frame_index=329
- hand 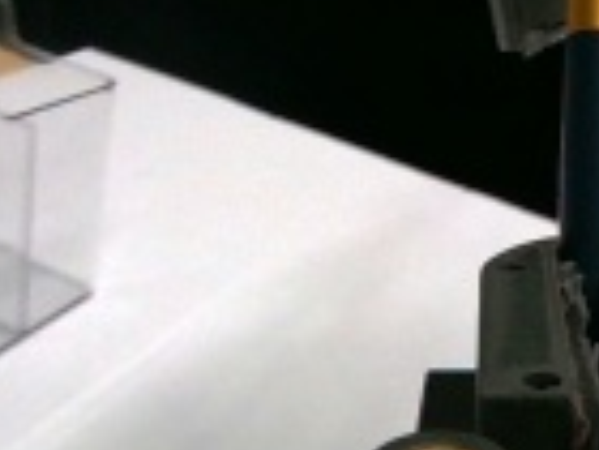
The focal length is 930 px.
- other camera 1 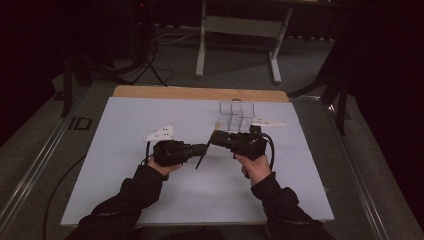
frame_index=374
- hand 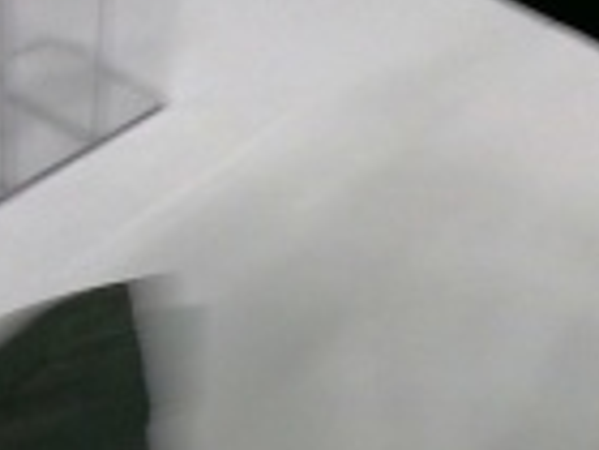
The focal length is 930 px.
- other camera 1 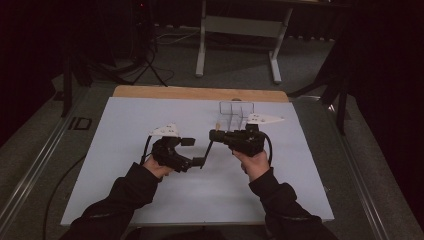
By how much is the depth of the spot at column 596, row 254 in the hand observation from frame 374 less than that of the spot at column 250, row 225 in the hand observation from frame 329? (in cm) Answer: 9.1
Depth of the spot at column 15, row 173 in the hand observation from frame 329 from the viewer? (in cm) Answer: 31.6
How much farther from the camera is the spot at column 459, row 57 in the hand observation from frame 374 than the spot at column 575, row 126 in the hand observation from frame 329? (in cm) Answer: 37.5
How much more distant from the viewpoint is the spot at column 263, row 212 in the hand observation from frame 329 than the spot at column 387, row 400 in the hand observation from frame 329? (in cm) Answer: 12.0
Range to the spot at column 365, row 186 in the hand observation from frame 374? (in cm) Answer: 37.2
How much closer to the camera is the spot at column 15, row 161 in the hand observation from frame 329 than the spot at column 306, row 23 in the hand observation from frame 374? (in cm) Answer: 14.7
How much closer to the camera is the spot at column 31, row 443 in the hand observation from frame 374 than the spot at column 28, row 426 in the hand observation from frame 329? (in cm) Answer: 24.4
